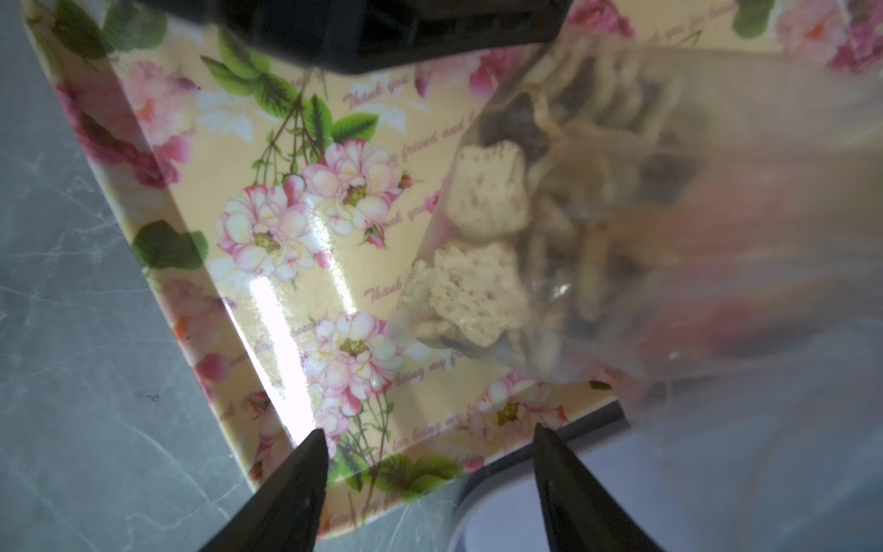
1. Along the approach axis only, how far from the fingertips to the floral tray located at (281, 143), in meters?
roughly 0.062 meters
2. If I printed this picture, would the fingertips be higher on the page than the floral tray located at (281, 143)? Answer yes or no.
no
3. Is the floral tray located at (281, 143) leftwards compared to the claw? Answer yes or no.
yes
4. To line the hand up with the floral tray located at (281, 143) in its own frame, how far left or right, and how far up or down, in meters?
left 0.058 meters, then up 0.075 meters
